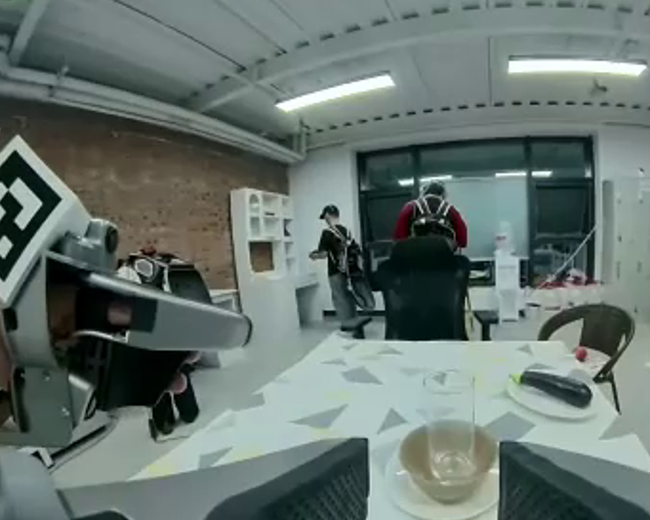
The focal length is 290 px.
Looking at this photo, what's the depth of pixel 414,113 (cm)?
377cm
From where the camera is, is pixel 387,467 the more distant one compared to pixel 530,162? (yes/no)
no
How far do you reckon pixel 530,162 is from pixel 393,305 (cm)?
337cm
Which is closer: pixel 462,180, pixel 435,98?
pixel 435,98
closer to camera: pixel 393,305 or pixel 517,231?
pixel 393,305
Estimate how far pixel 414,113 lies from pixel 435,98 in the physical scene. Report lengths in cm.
53cm
